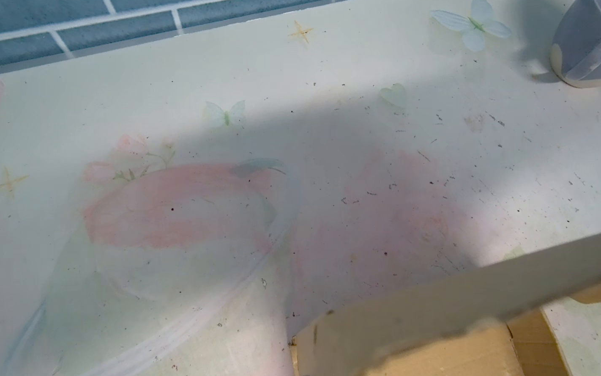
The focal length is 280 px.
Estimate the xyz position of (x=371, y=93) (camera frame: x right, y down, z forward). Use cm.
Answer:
(8.5, -10.3, 35.2)

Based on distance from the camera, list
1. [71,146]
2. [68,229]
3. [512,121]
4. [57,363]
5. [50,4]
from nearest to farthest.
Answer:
[57,363]
[68,229]
[71,146]
[50,4]
[512,121]

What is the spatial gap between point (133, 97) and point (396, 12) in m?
0.35

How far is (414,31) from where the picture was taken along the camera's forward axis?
40.5cm

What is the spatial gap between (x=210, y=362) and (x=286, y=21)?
1.212 ft

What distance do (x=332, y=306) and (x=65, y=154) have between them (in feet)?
0.93

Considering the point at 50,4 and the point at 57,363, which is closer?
the point at 57,363

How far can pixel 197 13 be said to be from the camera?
0.39m

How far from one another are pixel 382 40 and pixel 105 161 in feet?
1.14

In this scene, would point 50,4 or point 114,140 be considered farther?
point 50,4

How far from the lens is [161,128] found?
304 mm

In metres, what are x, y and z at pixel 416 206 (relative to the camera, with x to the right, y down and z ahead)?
(0.122, 0.020, 0.293)

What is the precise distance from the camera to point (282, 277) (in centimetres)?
25.1

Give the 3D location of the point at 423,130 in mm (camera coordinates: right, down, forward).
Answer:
(144, -60, 336)

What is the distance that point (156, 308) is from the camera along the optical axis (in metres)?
0.23

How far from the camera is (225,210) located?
0.27m

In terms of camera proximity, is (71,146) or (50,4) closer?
(71,146)

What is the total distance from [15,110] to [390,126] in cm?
37.9

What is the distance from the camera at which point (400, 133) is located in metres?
0.33

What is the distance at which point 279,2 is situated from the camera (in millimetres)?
418

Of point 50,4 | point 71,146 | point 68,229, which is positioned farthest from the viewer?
point 50,4

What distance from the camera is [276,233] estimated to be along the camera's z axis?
0.878 ft

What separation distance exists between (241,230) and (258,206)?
28 mm
